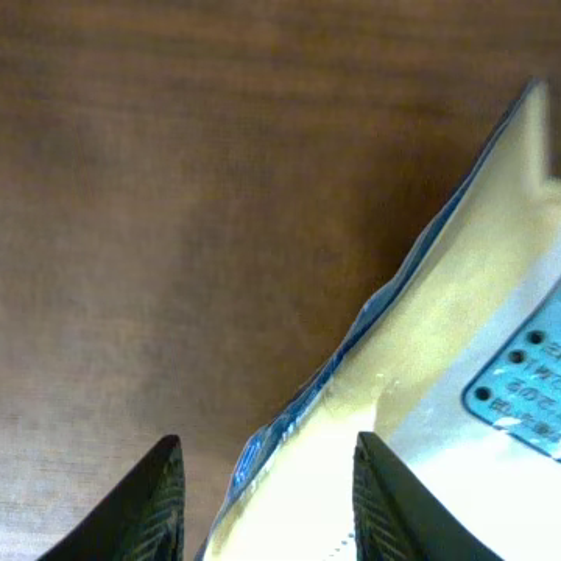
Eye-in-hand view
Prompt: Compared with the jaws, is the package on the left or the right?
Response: right

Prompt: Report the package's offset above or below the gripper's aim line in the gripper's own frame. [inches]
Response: up 0.4

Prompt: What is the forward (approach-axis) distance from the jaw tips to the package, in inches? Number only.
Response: 0.7

